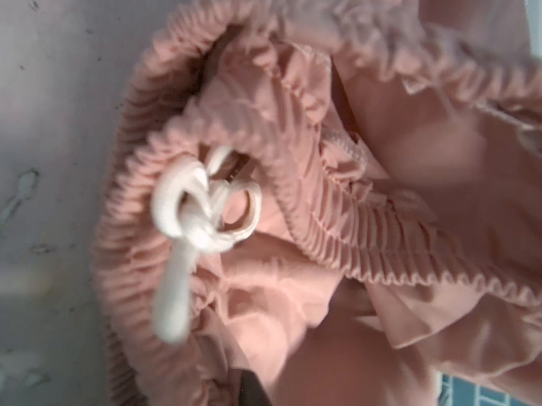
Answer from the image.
Give me the depth of pixel (x=15, y=366). Answer: It's roughly 2.6 inches from the lens.
Give me the depth of pixel (x=145, y=400). Answer: It's roughly 2.4 inches from the lens.
Give me the depth of pixel (x=281, y=270). Answer: It's roughly 4.9 inches from the lens.
